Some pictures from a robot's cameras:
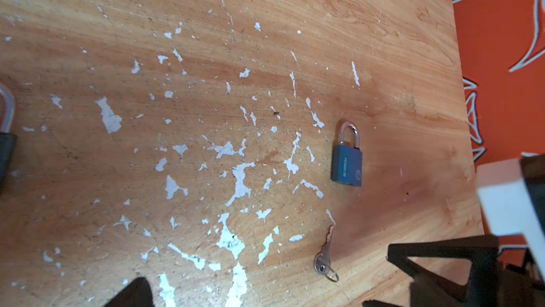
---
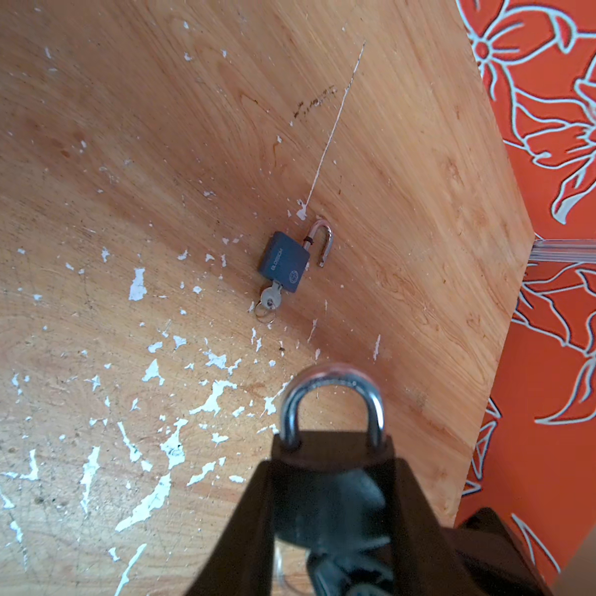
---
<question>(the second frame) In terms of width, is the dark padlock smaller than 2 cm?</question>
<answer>No</answer>
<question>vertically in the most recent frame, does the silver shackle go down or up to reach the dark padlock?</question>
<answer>Down</answer>
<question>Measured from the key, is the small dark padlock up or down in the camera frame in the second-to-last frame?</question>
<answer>Up</answer>
